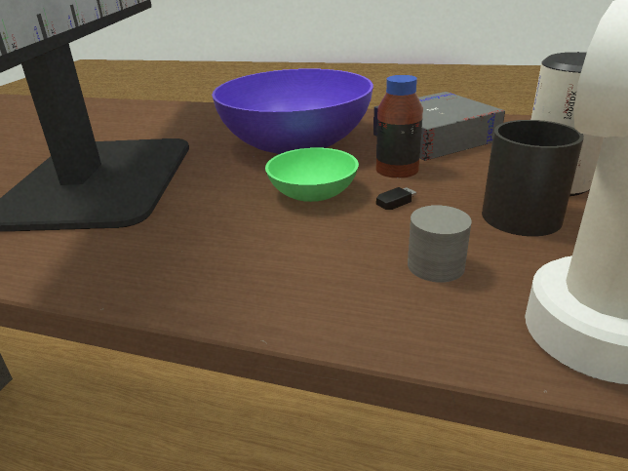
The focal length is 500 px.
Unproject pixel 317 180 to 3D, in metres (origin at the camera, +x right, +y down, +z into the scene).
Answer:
(0.004, -0.058, 0.529)

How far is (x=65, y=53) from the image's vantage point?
50.1 cm

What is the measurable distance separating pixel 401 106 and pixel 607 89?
0.278 metres

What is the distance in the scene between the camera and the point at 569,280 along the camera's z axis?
0.308 metres

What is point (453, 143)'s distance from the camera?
0.582 meters

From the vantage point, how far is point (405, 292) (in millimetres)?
368

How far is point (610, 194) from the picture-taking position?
26.2 centimetres

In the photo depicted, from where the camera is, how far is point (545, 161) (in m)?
0.392

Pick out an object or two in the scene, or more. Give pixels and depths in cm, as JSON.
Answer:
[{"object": "cylinder", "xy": [438, 243], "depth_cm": 36.0}, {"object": "box", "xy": [453, 124], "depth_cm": 56.8}, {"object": "plug", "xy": [395, 198], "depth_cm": 47.4}, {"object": "mug", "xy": [530, 176], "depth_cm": 40.1}]

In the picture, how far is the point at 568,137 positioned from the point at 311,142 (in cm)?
25.6

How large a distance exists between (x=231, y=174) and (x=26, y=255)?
22.5cm

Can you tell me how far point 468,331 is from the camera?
33.1 centimetres

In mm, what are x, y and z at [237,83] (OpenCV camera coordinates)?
(-102, -202, 657)

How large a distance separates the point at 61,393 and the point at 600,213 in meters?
1.538

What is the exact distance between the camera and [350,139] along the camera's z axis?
2.103ft
